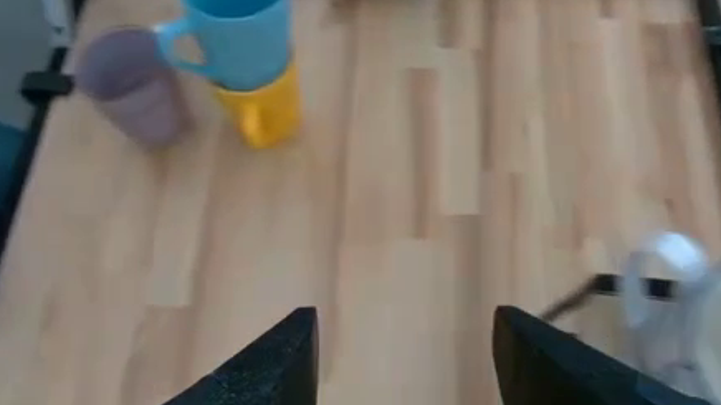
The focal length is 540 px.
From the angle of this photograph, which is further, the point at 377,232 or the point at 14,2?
the point at 14,2

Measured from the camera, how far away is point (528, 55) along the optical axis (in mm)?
607

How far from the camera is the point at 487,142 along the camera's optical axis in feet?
1.838

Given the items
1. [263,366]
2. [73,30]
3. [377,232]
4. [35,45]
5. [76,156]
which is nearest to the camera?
[263,366]

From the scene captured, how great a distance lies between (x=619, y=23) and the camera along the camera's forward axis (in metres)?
0.621

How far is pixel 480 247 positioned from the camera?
20.12 inches

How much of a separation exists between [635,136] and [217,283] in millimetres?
449

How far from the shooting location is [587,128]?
0.564 metres

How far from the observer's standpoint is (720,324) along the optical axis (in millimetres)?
227

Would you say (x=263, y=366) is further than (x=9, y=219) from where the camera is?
No

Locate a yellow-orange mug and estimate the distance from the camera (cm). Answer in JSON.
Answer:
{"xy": [263, 106], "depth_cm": 50.1}

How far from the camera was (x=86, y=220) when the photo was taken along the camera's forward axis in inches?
21.22

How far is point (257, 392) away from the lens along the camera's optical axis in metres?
0.067

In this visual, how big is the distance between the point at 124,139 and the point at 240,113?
16.2cm

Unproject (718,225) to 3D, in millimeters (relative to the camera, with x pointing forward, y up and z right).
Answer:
(511, -23, 345)

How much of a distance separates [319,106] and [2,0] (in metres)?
1.785

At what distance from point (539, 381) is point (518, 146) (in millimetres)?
500

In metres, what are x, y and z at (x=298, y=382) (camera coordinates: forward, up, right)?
(0.082, -0.028, -0.010)
